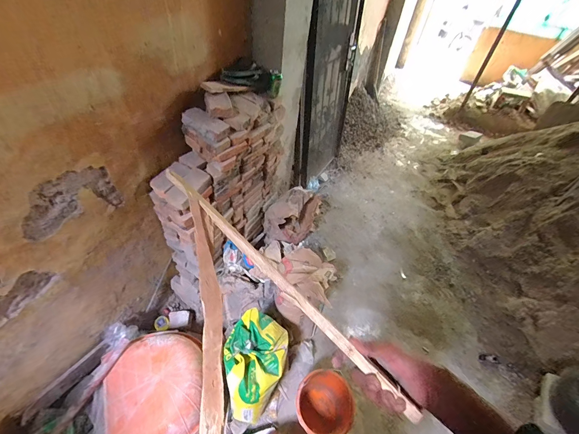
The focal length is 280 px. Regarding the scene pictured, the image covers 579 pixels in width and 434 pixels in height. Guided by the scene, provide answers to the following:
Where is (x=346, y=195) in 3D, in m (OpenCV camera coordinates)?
(0.477, -0.180, 2.361)

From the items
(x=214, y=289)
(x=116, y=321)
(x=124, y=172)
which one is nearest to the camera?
(x=214, y=289)

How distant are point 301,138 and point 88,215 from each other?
1316 mm

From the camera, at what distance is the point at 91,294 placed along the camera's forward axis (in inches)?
41.99

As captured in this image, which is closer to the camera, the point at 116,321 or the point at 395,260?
the point at 116,321

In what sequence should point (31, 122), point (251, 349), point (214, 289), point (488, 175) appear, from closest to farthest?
1. point (214, 289)
2. point (31, 122)
3. point (251, 349)
4. point (488, 175)

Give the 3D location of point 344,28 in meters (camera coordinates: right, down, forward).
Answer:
(0.367, -1.261, 1.888)

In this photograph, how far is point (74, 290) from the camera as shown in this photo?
98.6 cm

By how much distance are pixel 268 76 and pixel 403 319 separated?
4.805 ft

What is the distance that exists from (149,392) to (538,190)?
7.907 ft

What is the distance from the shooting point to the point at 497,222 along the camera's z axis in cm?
193.7

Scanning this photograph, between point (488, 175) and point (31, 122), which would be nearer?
point (31, 122)

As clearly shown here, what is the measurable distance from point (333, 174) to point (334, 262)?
958mm

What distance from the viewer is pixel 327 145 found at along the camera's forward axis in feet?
7.985

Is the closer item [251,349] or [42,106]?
[42,106]

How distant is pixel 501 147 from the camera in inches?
91.25

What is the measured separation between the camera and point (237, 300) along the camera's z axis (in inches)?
56.42

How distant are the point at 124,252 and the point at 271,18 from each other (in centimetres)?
114.1

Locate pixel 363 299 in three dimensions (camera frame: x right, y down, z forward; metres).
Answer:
(0.435, 0.485, 1.663)

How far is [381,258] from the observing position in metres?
1.891

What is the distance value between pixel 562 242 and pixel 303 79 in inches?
68.85

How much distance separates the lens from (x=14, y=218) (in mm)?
741

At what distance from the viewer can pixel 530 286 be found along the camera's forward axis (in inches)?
63.88
